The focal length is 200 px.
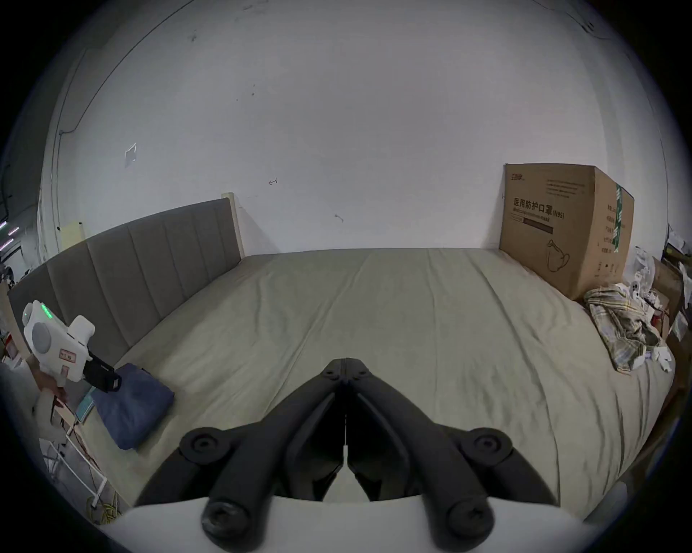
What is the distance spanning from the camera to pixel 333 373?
9.3 centimetres

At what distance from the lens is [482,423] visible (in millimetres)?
213

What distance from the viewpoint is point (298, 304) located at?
1.919 feet

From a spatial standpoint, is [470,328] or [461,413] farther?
[470,328]

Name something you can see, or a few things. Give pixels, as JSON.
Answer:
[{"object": "shirt", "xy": [134, 405]}, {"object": "cardboard box", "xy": [562, 229]}, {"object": "crumpled checked cloth", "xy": [618, 328]}]

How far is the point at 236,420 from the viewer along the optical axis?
9.76 inches

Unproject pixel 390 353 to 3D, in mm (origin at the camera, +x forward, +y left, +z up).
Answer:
(385, -89, -153)

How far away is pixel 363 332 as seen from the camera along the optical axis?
452mm

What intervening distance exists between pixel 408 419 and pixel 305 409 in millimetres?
38

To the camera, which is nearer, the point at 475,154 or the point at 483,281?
the point at 483,281

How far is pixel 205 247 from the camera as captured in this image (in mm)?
772

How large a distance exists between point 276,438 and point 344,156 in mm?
1045

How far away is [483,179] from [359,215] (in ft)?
2.338

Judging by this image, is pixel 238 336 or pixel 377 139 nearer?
pixel 238 336

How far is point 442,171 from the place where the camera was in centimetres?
86.4

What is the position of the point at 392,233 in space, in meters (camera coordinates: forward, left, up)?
(1.022, -0.240, 0.223)

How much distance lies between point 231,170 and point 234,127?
25.7 cm

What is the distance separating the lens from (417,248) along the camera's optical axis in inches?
39.08
